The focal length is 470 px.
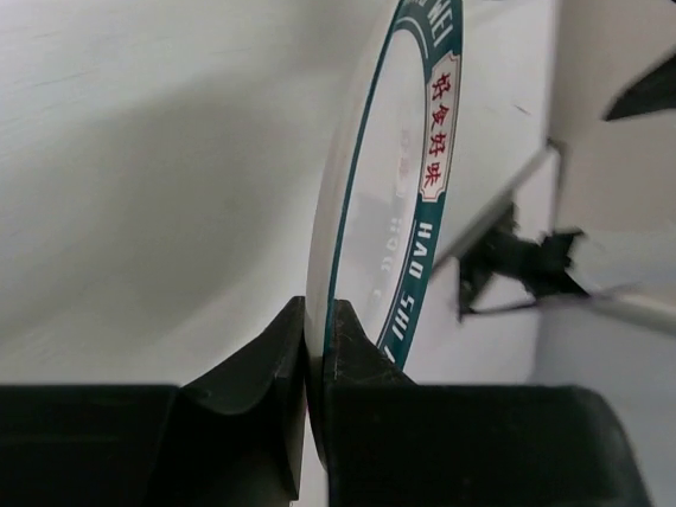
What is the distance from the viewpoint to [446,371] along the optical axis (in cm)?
68.7

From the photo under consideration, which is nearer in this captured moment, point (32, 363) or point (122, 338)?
point (32, 363)

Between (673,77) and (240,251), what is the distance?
9.89 inches

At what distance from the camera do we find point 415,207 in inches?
9.32

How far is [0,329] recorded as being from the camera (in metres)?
0.217

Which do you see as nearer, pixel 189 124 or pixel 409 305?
pixel 409 305

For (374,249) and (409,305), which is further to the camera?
(409,305)

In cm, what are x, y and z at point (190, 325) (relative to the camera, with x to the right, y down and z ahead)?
(-9.6, 4.7, 30.4)

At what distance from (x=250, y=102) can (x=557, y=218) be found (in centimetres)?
82.4

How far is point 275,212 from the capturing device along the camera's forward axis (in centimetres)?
33.9

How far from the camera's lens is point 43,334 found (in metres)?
0.233

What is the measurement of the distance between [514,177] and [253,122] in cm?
52.7

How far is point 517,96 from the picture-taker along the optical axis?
0.644 m

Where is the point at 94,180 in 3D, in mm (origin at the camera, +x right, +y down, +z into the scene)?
(-123, -37, 234)

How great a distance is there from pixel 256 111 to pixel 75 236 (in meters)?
0.135

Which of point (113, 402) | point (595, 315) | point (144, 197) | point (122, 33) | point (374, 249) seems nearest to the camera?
point (113, 402)

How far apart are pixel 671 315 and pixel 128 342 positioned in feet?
3.102

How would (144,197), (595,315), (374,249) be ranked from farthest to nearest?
(595,315) → (144,197) → (374,249)

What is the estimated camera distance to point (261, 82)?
0.982ft

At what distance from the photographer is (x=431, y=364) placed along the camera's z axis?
631mm

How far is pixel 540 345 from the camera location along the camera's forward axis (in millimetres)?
1116

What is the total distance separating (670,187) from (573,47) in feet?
0.955

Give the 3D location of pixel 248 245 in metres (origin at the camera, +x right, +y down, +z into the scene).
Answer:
(-0.062, -0.005, 0.326)
